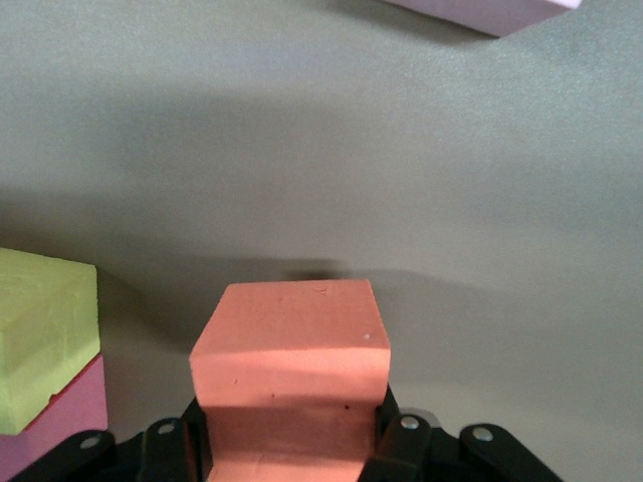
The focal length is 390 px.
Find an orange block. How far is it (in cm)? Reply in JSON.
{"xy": [291, 356], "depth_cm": 11.4}
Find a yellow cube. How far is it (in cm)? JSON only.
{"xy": [50, 340], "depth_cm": 18.4}
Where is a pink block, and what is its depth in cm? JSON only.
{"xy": [78, 409], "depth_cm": 21.9}
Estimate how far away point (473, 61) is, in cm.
16.5
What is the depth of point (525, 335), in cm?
21.0
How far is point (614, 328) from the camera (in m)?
0.205
